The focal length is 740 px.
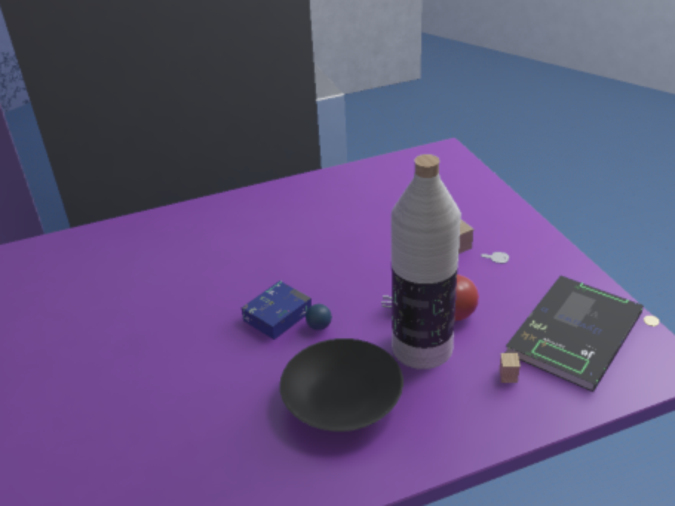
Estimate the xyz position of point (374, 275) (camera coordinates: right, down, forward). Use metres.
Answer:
(0.062, 0.037, 1.215)

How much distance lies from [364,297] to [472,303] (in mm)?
178

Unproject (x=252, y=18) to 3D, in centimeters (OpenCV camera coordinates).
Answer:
(-21.3, -59.5, 186.8)

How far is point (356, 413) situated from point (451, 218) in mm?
287

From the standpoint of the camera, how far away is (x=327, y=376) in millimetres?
1035

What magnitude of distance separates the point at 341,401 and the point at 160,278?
0.415m

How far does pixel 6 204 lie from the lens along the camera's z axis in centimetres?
263.3

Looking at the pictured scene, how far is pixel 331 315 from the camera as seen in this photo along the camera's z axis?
3.630 ft

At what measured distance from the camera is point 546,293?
1.134 metres

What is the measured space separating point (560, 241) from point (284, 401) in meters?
0.581

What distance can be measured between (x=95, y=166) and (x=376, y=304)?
3.576 ft

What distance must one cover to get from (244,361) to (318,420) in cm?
16.4

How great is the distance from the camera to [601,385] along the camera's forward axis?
3.289 feet

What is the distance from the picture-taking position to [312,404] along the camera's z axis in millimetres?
996

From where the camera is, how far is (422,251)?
3.015 feet

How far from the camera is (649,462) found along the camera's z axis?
197.9 centimetres

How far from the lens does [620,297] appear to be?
111.8 centimetres

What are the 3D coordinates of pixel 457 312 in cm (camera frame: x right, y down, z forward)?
(17.6, 8.7, 108.2)
